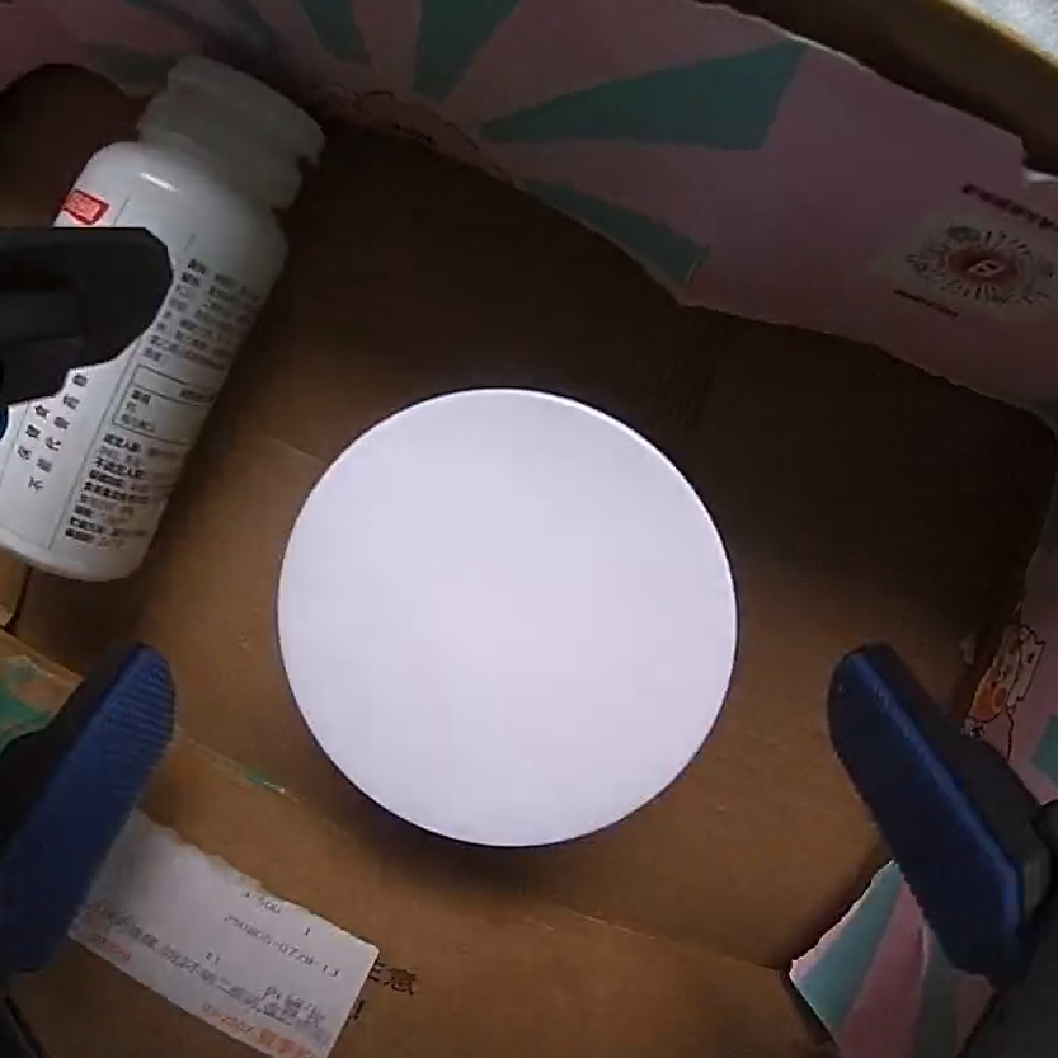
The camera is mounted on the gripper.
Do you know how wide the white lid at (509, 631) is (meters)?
0.067 m
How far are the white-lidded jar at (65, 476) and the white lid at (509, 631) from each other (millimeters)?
92 mm
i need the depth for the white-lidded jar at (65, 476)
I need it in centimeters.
13.6 cm
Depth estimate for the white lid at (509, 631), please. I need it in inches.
4.2 in
